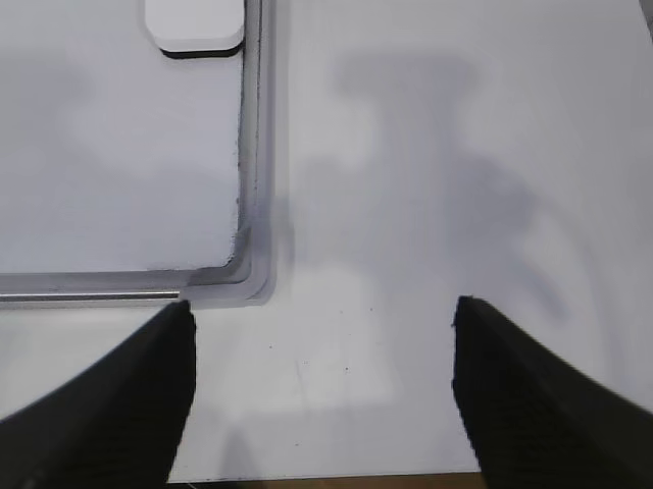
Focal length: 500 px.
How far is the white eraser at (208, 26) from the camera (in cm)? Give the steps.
Real size ≈ 6.2 cm
Edges: (147, 26), (243, 26)
Size in the image = 243 − 147 = 96 px
Distance from the camera = focal length × real size / size in the image = 500 × 6.2 / 96 = 32.3 cm
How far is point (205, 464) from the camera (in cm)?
25.6
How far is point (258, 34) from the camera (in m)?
0.351
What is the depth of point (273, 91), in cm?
34.4
